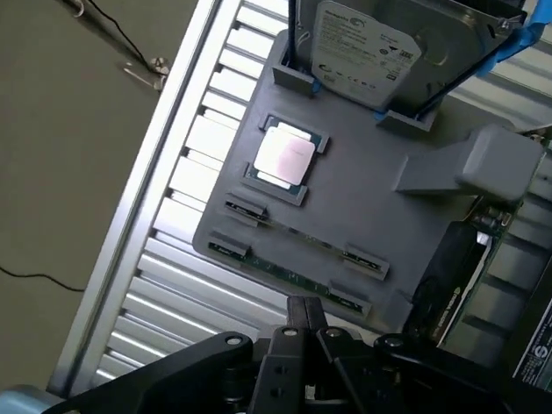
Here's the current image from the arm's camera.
From the camera's point of view, is the processor at (285, 157) or the hard drive at (369, 46) farther away?
Answer:
Between the hard drive at (369, 46) and the processor at (285, 157), the greater distance from the camera belongs to the processor.
How far does the camera sit from the fixture at (373, 208) in cm?
Answer:
In camera coordinates, the fixture at (373, 208) has a depth of 29.6 cm.
Guess how far the ram at (294, 274) is from the lens. Give it in cm.
Answer:
From the look of it, the ram at (294, 274) is 29.7 cm from the camera.
